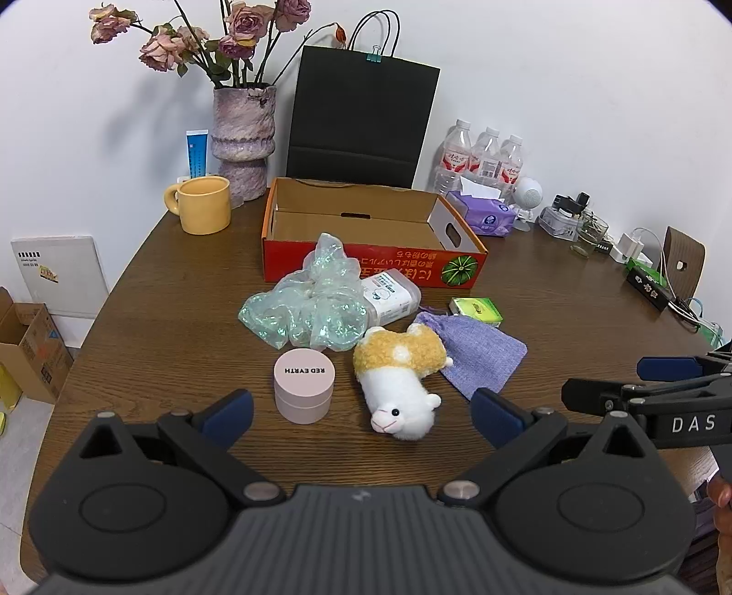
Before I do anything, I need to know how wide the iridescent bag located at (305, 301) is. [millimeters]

Probably around 130mm.

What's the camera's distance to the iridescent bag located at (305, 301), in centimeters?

35.8cm or so.

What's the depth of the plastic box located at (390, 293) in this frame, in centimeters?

The plastic box located at (390, 293) sits about 42.2cm away.

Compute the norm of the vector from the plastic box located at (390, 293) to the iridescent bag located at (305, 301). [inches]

I get 4.5in.

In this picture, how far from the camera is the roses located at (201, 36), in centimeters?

It's roughly 41.4cm from the lens.

